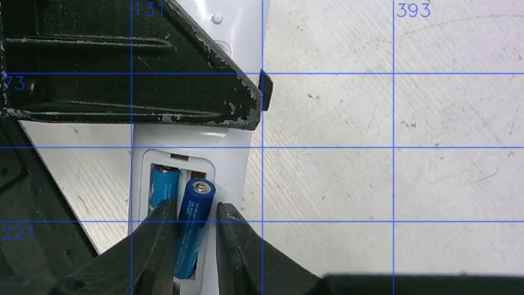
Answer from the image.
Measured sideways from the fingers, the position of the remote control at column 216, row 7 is 0.3 in right.
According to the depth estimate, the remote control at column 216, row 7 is 5.1 in from the camera.
